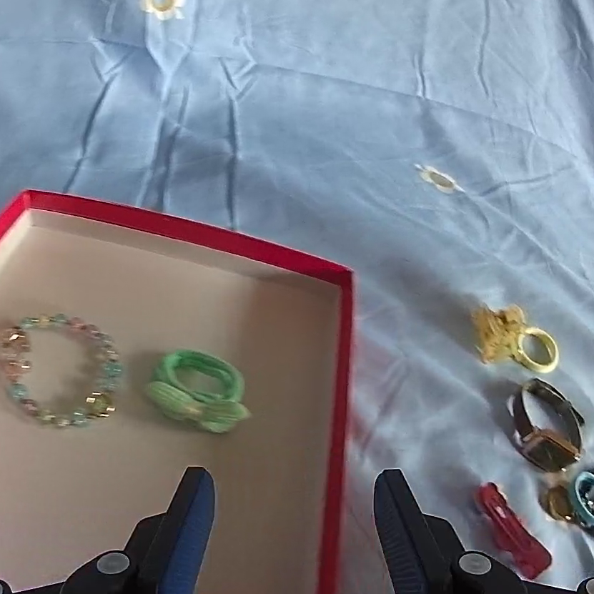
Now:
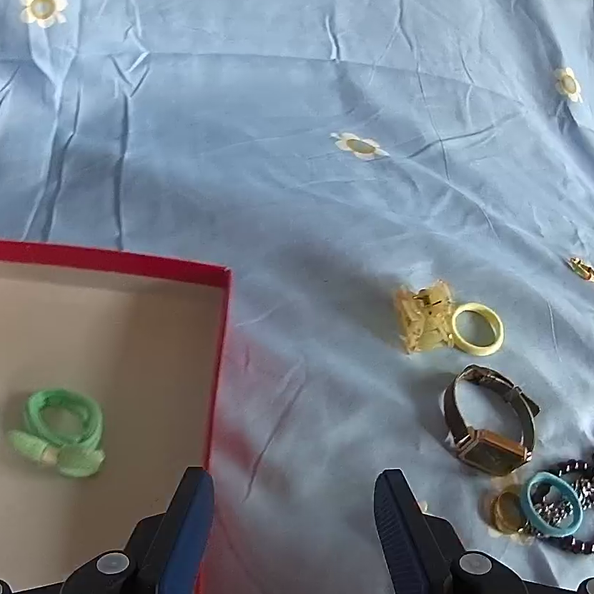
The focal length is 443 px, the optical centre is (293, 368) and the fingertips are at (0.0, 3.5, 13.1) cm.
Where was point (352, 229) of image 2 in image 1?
[442, 253]
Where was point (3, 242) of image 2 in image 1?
[140, 211]
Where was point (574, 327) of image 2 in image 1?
out of view
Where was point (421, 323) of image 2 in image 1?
[498, 338]
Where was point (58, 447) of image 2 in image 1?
[201, 402]
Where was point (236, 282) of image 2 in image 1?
[356, 282]
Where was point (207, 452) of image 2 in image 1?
[341, 422]
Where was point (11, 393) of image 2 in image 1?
[141, 350]
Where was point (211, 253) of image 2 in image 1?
[321, 255]
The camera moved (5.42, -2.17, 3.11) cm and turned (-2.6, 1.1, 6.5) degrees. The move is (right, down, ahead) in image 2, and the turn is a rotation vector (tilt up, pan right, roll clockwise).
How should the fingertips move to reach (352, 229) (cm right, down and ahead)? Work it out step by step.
Match in image 1: (442, 253)
Lens distortion: too large to triangulate
Depth by eye: about 27.0 cm
Right of the camera: about 3.8 cm
Down from the camera: about -8.8 cm
Offset = (right, down, depth) - fingertips = (3.8, -8.8, 27.0) - (0.0, 3.5, 13.1) = (3.8, -12.3, 13.9) cm
Is that point where the fingertips would close? no
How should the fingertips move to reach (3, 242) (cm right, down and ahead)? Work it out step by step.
Match in image 1: (140, 211)
Lens distortion: too large to triangulate
Depth by eye: about 19.4 cm
Right of the camera: about -15.6 cm
Down from the camera: about -6.8 cm
Offset = (right, down, depth) - fingertips = (-15.6, -6.8, 19.4) - (0.0, 3.5, 13.1) = (-15.6, -10.3, 6.3) cm
Is that point where the fingertips would close? no
